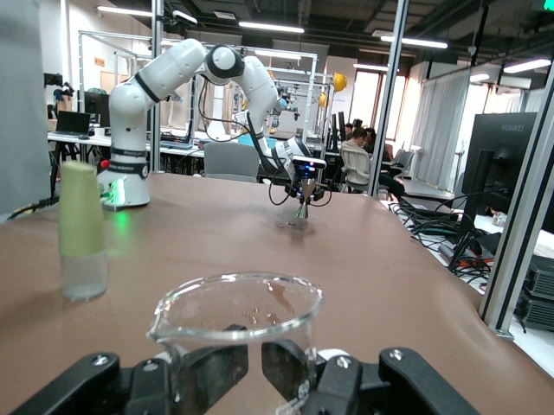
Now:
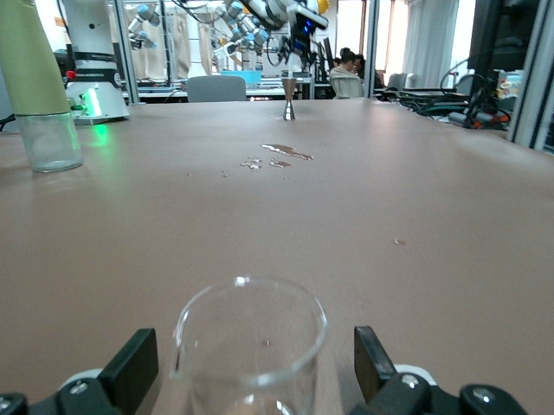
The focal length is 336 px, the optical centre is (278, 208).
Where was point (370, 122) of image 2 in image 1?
[367, 245]
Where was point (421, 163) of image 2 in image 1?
[399, 334]
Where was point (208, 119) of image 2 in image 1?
[220, 218]
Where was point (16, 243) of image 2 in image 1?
out of view
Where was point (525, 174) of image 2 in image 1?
[485, 369]
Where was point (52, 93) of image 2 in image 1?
[93, 239]
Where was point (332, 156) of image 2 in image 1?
[324, 308]
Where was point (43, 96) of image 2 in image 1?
[86, 242]
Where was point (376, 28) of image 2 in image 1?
[385, 135]
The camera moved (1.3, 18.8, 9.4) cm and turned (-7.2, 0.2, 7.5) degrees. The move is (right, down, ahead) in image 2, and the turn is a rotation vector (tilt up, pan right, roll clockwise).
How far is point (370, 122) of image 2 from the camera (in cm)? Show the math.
Same point in image 1: (367, 245)
Lens distortion: small
Without the rotation = (367, 245) rotated by (7.2, -0.2, -7.5) degrees = (367, 191)
Shift in y = 191 − 122 = 69 px
Pixels from centre = 191 − 208 = -17 px
Depth = (focal length × move down − pixels from centre × move ahead) / shift = (336 × 18.8 − (-17) × 9.4) / 69 = (6316.8 − (-159.8)) / 69 = 6476.6 / 69 = 93.9 cm
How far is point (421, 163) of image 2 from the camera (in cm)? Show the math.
Same point in image 1: (399, 334)
Lens distortion: small
Without the rotation = (399, 334) rotated by (7.2, -0.2, -7.5) degrees = (406, 272)
Shift in y = 272 − 163 = 109 px
Pixels from centre = 272 − 208 = 64 px
Depth = (focal length × move down − pixels from centre × move ahead) / shift = (336 × 18.8 − 64 × 9.4) / 109 = (6316.8 − 601.6) / 109 = 5715.2 / 109 = 52.4 cm
